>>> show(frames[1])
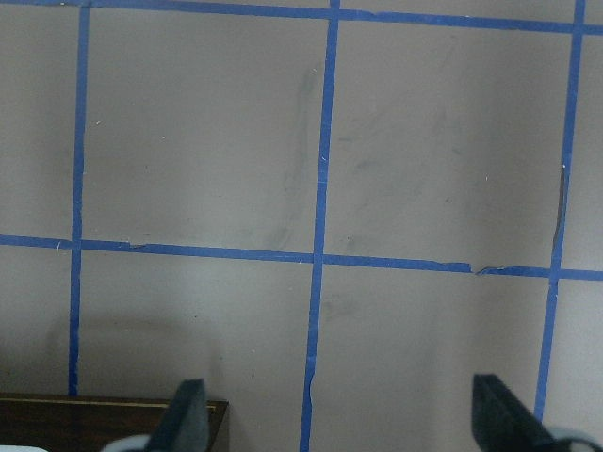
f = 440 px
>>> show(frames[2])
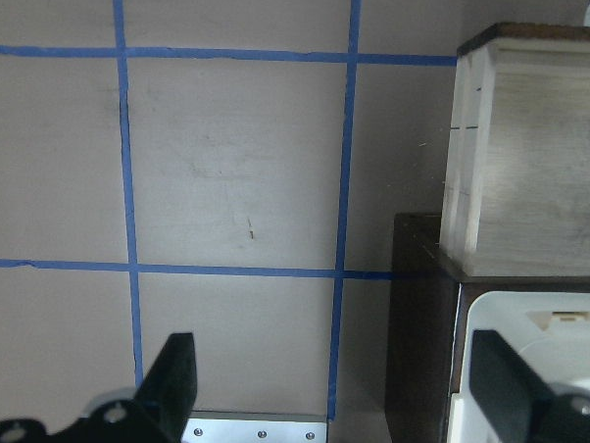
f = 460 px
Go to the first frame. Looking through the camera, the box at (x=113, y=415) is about 41.9 centimetres away.
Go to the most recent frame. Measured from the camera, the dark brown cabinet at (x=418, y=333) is 40.6 centimetres away.
